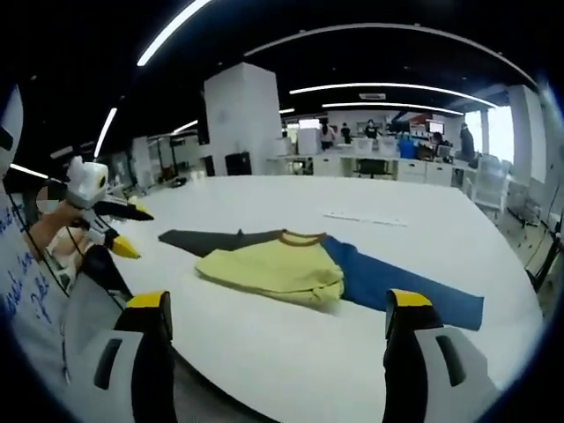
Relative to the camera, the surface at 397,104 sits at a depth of 436.2 centimetres.
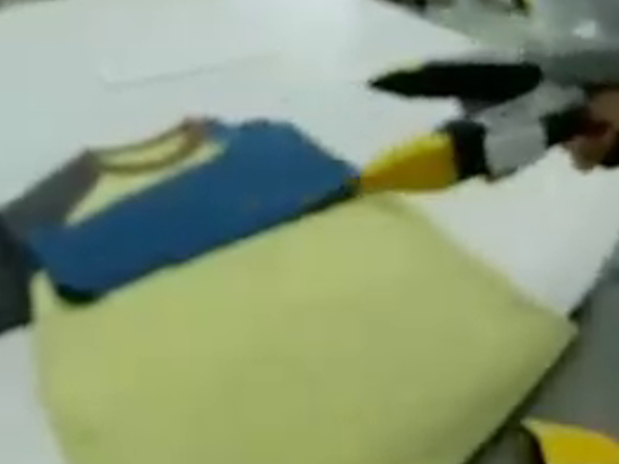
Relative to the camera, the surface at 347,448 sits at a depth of 28.5 centimetres.
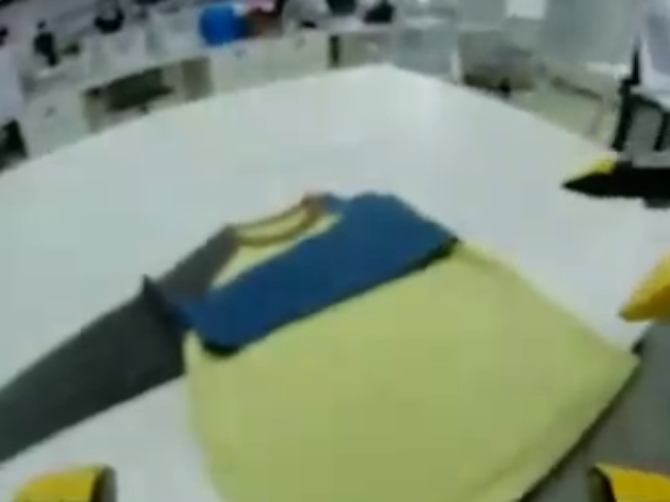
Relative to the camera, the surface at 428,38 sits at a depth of 247.5 centimetres.
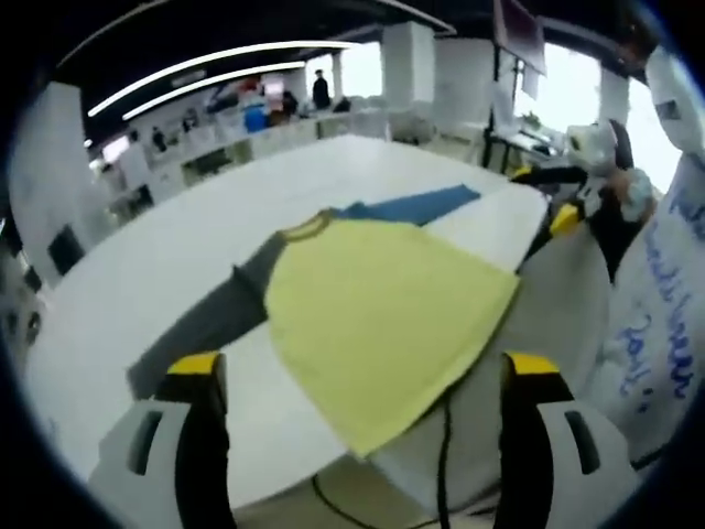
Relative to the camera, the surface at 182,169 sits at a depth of 167.4 centimetres.
